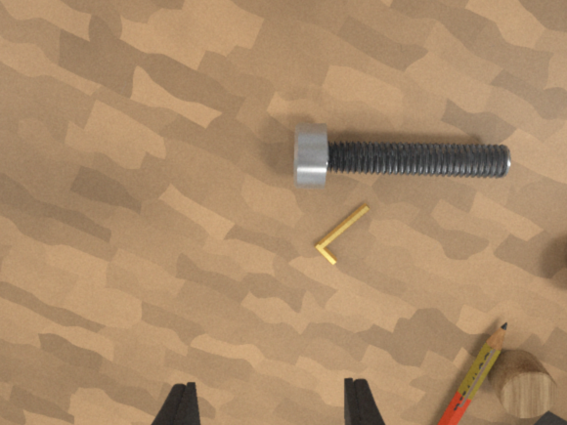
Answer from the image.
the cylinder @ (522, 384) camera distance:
247 millimeters.
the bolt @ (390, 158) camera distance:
209 millimeters.
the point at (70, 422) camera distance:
293 millimeters.
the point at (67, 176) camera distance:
241 millimeters.
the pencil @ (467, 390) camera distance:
263 millimeters.
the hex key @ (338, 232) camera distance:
241 millimeters.
